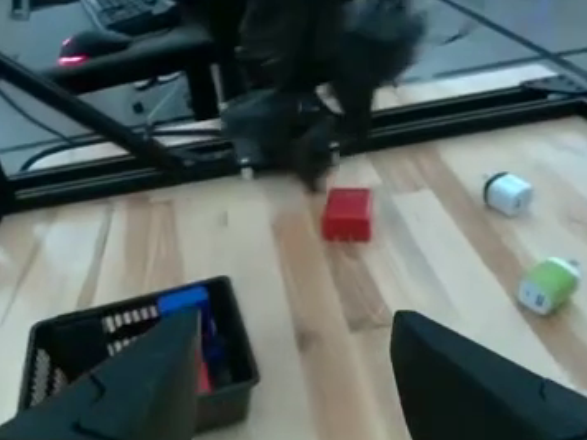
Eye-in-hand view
Does the spot at pixel (x=469, y=421) lie farther from the camera than the spot at pixel (x=520, y=40)? Answer yes or no.
no
How much further from the lens than the spot at pixel (x=83, y=210) is the spot at pixel (x=149, y=109), in cm? Roughly is fine. Digits only.
252
how much further back is the spot at pixel (x=465, y=144) compared to the spot at pixel (x=582, y=271)
[cm] Roughly is fine. Digits only.
20
distance from camera to the spot at pixel (x=206, y=140), in cm? Roughly is fine. Digits only.
70
Give an estimate of the distance between the spot at pixel (x=520, y=40) and the spot at pixel (x=149, y=109). [cm] Roughly is fine. Digits only.
242
